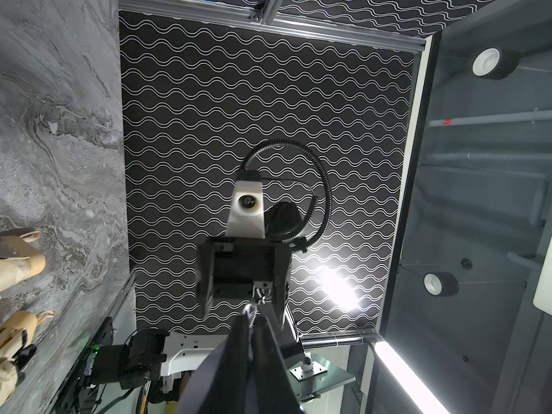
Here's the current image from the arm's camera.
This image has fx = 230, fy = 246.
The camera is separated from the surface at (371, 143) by 0.84 meters.
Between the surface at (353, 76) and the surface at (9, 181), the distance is 0.87 meters.
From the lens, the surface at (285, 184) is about 0.79 meters away.
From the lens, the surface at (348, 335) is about 0.94 meters away.
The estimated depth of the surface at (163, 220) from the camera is 0.71 meters.
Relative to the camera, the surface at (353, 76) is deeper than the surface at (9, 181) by 0.54 meters.
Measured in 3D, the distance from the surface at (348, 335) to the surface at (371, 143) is 0.68 meters.
